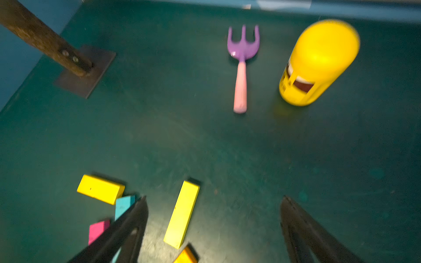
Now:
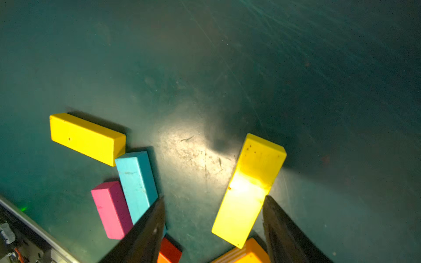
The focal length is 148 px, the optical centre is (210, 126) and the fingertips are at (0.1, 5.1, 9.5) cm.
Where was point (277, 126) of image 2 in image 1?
[196, 177]
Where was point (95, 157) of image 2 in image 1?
[103, 199]
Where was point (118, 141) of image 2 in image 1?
[121, 188]
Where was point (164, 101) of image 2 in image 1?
[150, 167]
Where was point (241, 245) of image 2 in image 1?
[178, 245]
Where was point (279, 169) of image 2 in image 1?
[194, 194]
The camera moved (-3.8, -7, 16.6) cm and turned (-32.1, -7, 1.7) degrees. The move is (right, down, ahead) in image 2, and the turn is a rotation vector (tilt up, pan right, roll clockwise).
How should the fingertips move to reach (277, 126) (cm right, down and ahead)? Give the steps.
In image 1: (196, 177)
Lens distortion: small
Corrected for the turn = (196, 177) rotated by (32.1, 7, -1.7) degrees = (215, 92)
Disparity in x = 215 - 277 = -62 px
Pixels from centre = 215 - 210 = 5 px
Depth = (focal length · move right - pixels from centre · move ahead) / disparity = (148 · (-3.8) - 5 · 16.6) / (-62) = (-562.4 - 83) / (-62) = -645.4 / (-62) = 10.4 cm
Right of the camera = (x - centre x) · depth / focal length = (277 - 210) · 10.4 / 148 = 4.7 cm
Down from the camera = (y - centre y) · depth / focal length = (126 - 126) · 10.4 / 148 = 0.0 cm
From the fingertips = (right, down, depth) - fingertips = (4.7, 0.0, 10.4) - (0.1, 5.1, 9.5) = (4.6, -5.1, 0.9) cm
If I closed now, would that point be between the fingertips? no
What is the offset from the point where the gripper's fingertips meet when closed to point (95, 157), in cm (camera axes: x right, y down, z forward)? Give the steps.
In image 1: (103, 199)
Lens distortion: small, but non-square pixels can throw off triangulation
Depth ≈ 15.3 cm
Right of the camera ≈ -11.9 cm
Down from the camera ≈ 3.0 cm
From the fingertips = (right, down, depth) - fingertips = (-11.9, 3.0, 15.3) - (0.1, 5.1, 9.5) = (-12.0, -2.1, 5.8) cm
If I closed now, would that point be between the fingertips? no
